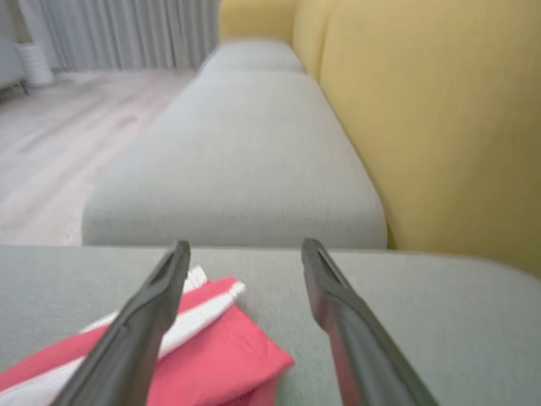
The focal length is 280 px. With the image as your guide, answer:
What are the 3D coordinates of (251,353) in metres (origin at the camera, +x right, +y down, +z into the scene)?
(-0.014, 0.112, 0.199)

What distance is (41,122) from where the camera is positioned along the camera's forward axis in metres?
1.71

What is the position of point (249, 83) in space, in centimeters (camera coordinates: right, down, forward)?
(-7.8, -43.9, 105.5)

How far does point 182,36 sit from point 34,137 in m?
2.08

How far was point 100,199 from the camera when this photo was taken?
46.7 cm

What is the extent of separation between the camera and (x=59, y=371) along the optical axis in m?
0.17

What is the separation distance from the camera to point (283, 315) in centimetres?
25.7

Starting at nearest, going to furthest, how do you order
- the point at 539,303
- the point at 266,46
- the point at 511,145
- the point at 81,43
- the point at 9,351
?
1. the point at 9,351
2. the point at 539,303
3. the point at 511,145
4. the point at 266,46
5. the point at 81,43

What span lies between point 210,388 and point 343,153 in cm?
54.8

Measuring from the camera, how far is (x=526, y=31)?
1.106 feet

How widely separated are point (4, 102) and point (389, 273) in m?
3.03

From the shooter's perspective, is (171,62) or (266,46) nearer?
(266,46)

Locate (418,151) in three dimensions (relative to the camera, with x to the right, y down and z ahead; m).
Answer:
(0.245, -0.083, 0.493)

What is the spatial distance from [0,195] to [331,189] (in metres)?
1.33

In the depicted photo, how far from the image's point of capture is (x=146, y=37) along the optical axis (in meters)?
2.97

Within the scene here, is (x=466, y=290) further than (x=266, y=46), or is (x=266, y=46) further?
(x=266, y=46)

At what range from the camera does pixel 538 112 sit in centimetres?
34.4

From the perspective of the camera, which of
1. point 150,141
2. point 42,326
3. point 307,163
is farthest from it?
point 150,141

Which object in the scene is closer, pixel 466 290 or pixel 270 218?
pixel 466 290

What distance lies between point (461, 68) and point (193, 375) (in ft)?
1.63

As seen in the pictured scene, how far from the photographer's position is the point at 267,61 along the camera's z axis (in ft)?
5.02

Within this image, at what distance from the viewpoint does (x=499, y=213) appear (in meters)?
0.42

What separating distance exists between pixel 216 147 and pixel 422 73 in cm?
38.8
